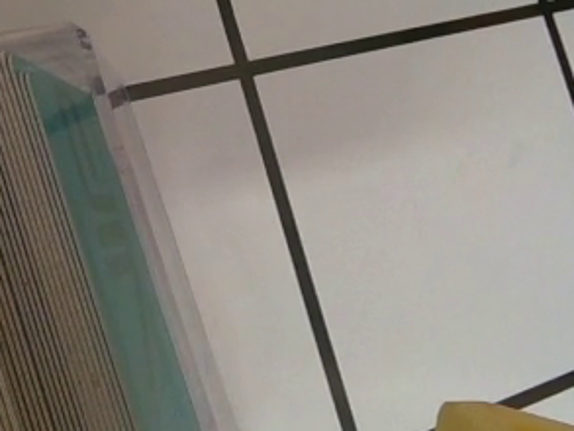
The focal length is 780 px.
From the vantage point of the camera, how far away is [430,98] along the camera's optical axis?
0.709 feet

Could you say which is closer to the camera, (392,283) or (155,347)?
(155,347)

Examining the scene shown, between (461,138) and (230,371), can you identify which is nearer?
(230,371)

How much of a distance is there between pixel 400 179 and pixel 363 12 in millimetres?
46

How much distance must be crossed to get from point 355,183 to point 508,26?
2.79 inches

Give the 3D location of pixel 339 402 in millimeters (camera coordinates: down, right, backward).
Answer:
(45, 12, -193)

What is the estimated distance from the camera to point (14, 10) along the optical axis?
0.169 meters

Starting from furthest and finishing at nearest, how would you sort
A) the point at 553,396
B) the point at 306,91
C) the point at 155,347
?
the point at 553,396 → the point at 306,91 → the point at 155,347

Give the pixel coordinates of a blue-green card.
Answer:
(104, 273)

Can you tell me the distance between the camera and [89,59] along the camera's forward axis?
0.573 ft

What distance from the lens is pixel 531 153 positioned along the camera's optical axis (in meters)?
0.228

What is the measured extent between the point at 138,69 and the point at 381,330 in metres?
0.088

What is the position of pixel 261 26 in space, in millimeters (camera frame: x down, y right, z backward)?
(-48, -7, -197)

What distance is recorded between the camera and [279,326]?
0.189 metres

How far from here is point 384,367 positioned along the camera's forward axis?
20.0 cm

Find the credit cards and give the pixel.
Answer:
(6, 330)

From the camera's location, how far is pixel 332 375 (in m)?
0.193

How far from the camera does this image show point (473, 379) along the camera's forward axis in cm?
21.0

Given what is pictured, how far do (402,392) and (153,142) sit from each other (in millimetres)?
87
